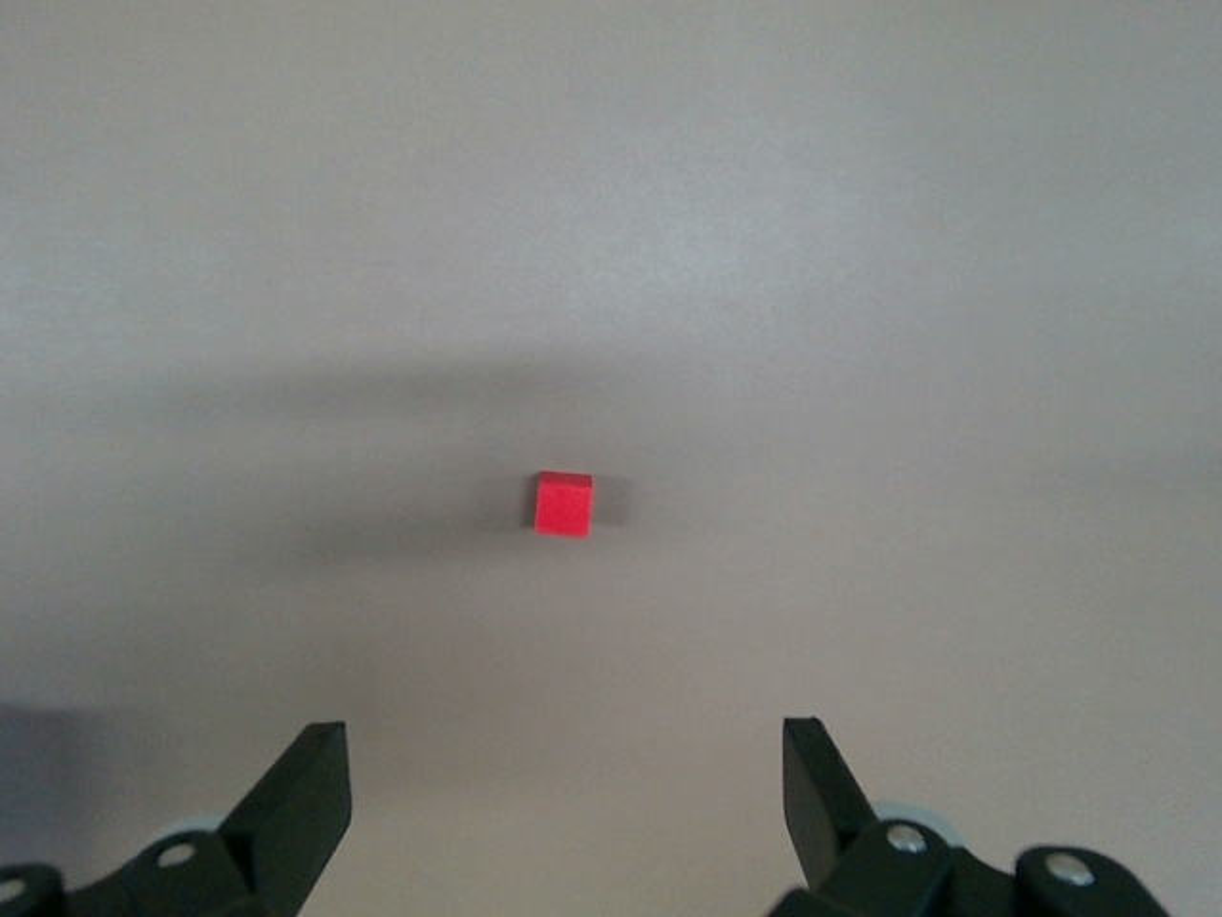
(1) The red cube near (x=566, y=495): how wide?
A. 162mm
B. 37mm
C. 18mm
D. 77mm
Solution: B
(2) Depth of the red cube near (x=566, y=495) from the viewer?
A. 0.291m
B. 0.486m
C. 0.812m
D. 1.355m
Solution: B
